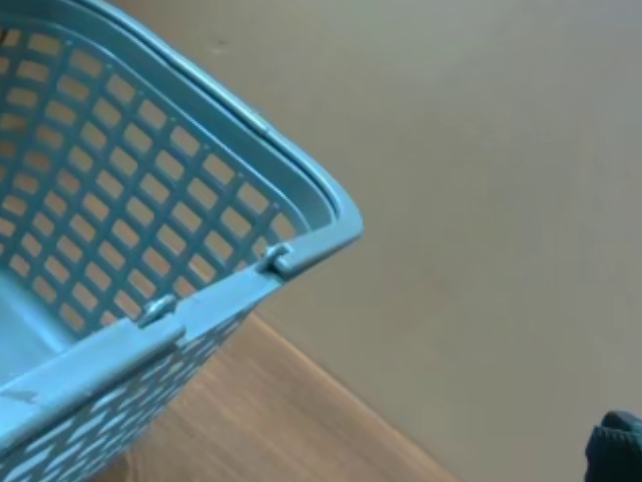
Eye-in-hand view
### Check which of point (189, 112) and point (586, 266) is farther from the camera. Reply in plain English.
Point (586, 266) lies farther out.

### Check which of point (529, 359) and point (254, 146) is farther from the camera. Reply in plain English.
Point (529, 359) lies farther out.

### Check which of point (146, 96) and point (296, 108) is farther from the camera. Reply in plain English.
Point (296, 108) lies farther out.

